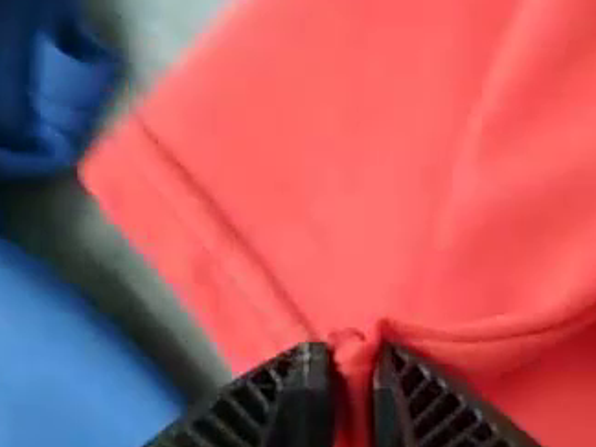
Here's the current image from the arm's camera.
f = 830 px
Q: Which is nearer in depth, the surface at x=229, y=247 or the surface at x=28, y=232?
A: the surface at x=229, y=247
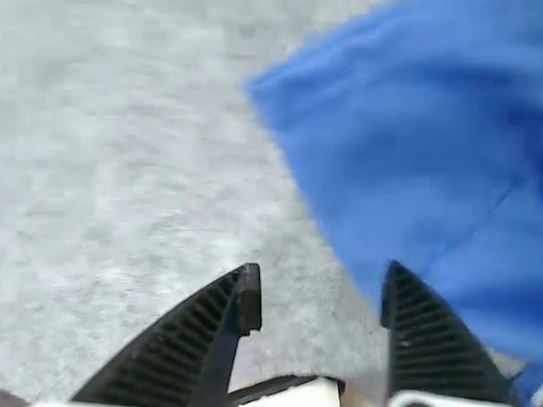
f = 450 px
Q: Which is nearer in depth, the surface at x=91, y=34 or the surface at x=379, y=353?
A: the surface at x=91, y=34
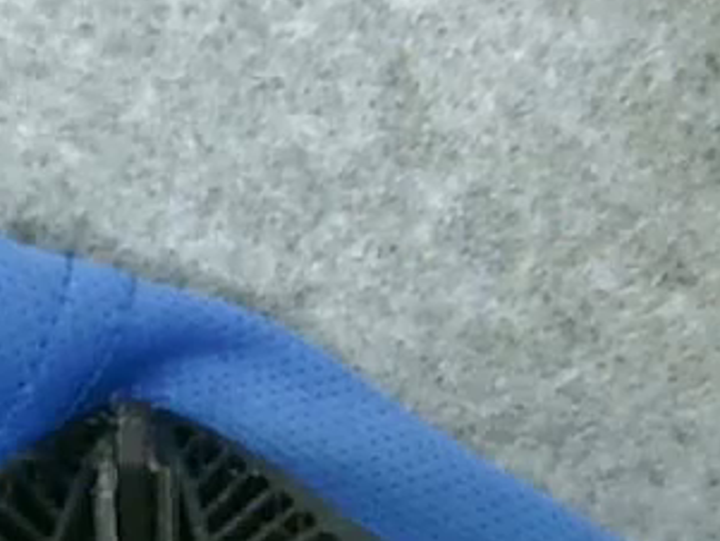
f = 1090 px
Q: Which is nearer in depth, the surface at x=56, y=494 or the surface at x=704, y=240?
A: the surface at x=56, y=494
